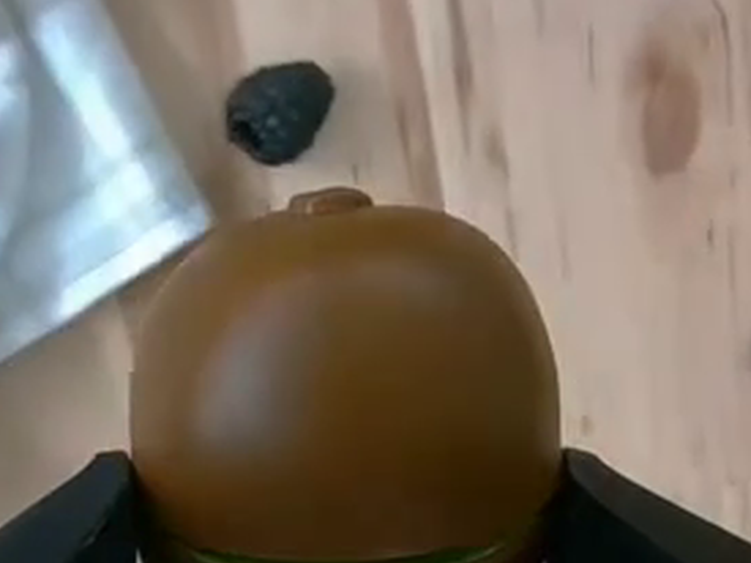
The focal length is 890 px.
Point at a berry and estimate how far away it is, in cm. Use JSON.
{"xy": [279, 102], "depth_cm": 20.8}
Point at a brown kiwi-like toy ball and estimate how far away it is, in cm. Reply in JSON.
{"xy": [345, 411], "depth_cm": 8.6}
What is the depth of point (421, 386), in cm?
8.7
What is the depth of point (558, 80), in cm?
23.5
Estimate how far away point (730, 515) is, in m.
0.263
